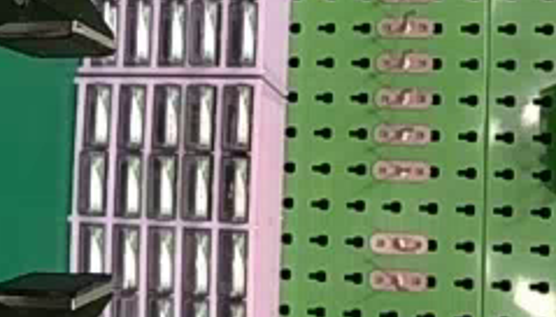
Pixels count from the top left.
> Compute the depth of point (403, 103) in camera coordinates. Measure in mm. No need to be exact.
686
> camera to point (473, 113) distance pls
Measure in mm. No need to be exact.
668
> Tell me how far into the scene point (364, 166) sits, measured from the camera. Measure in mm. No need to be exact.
706
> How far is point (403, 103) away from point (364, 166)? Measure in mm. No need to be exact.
104
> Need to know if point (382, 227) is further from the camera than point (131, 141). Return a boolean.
true
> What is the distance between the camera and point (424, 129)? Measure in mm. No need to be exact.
678
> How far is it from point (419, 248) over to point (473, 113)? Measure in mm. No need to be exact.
199
